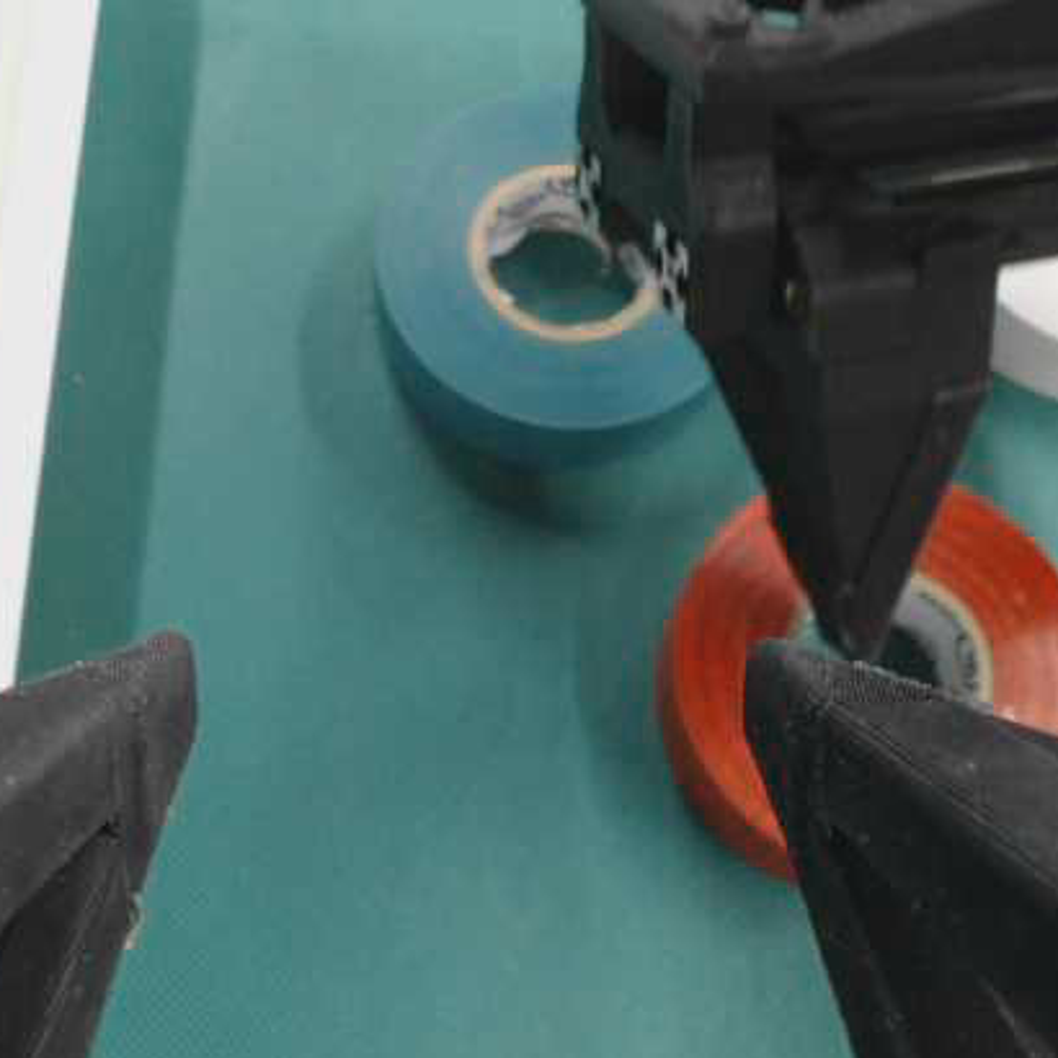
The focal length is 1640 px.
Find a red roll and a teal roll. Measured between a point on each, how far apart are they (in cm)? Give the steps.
Red roll: pixel (987, 594), depth ≈ 27.7 cm
Teal roll: pixel (540, 393), depth ≈ 28.6 cm
Difference in the image plane ≈ 8.3 cm
Depth difference = 28.6 − 27.7 = 0.9 cm
Distance = √(difference in the image plane² + depth difference²) = √(8.3² + 0.9²) = 8.3 cm
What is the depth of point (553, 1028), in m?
0.267
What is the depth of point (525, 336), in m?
0.289
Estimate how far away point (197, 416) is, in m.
0.297
